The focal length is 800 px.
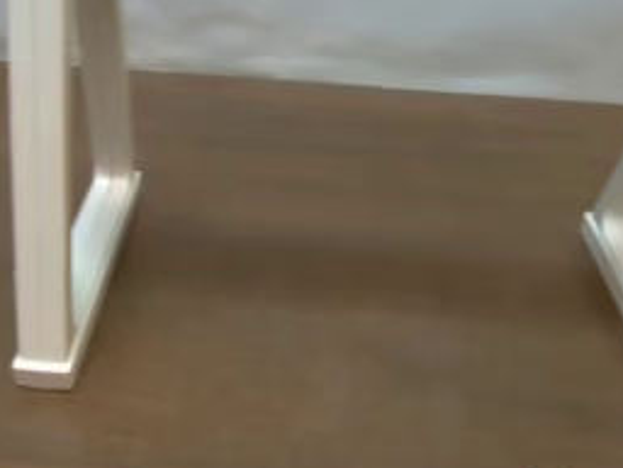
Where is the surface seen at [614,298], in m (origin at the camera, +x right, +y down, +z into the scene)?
(0.153, 0.033, 0.424)

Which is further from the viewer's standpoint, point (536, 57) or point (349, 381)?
point (536, 57)

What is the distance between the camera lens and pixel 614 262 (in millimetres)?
432

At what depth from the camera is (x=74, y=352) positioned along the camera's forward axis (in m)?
0.332

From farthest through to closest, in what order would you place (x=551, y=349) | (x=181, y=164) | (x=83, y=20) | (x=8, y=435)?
1. (x=181, y=164)
2. (x=551, y=349)
3. (x=83, y=20)
4. (x=8, y=435)

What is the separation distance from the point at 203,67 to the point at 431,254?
0.264 metres

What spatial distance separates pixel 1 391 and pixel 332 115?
32.5 cm

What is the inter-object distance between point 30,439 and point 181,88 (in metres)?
0.338

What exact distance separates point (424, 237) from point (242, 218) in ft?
0.336

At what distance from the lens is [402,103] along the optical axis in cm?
60.0

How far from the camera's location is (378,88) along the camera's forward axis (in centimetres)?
61.6

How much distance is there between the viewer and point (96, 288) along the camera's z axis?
0.364 meters

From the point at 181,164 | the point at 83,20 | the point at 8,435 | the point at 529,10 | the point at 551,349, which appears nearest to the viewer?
the point at 8,435

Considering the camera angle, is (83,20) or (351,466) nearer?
(351,466)

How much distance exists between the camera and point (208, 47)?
0.602m

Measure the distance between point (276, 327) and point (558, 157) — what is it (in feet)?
0.881

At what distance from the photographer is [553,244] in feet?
1.520

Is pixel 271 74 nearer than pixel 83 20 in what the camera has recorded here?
No

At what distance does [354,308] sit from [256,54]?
28.0cm

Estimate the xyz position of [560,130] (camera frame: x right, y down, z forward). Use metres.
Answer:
(0.174, -0.073, 0.589)

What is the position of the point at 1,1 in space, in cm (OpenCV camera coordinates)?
(-23.1, -17.3, 57.3)

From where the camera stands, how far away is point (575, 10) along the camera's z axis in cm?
59.9

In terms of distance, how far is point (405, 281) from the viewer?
42.0cm
